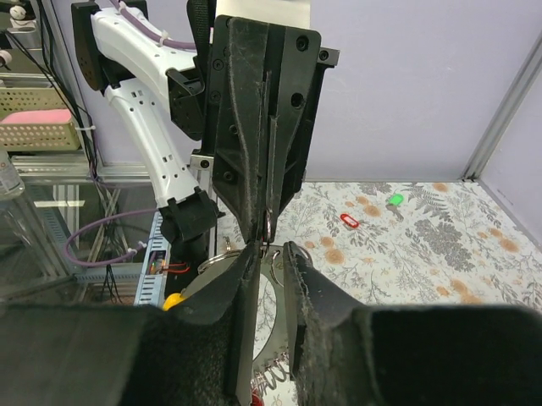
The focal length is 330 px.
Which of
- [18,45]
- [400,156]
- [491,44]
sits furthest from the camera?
[400,156]

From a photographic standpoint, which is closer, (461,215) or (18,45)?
(18,45)

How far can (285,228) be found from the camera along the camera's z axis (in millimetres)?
708

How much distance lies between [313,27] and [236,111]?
23.40 inches

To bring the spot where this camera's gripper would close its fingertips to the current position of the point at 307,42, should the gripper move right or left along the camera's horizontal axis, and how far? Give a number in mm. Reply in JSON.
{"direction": "right", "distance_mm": 20}

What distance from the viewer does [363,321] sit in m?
0.033

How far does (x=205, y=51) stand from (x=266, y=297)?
419 millimetres

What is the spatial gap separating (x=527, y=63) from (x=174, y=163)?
818mm

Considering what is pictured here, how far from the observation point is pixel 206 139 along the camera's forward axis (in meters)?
0.224

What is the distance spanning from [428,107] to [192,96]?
27.37 inches

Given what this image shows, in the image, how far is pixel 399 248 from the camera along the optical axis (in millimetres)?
690

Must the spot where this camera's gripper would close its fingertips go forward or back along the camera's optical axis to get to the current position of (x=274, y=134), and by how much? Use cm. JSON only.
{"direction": "forward", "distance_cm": 2.3}

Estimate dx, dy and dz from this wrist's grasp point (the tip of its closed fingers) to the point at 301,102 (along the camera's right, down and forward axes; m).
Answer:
(0.016, -0.077, 0.035)

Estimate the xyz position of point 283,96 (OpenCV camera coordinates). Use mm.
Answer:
(5, -60, 181)

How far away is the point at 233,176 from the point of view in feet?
0.682

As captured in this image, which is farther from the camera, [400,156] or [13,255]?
[400,156]

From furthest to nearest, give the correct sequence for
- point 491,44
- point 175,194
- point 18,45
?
point 491,44 → point 18,45 → point 175,194

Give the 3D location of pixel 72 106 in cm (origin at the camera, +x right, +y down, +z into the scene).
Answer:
(-43.1, -21.6, 70.2)

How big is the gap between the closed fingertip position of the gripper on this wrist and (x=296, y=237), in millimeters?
548

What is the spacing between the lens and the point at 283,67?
0.597 feet

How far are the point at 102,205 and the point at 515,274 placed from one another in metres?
0.883

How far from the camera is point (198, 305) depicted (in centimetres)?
7.7

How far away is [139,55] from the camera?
376mm

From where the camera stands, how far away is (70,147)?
84.6 centimetres

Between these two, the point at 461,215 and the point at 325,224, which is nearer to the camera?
the point at 325,224

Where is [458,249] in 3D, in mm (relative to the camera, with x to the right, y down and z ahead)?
(394, 92, 703)

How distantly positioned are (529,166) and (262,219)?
88.2 centimetres
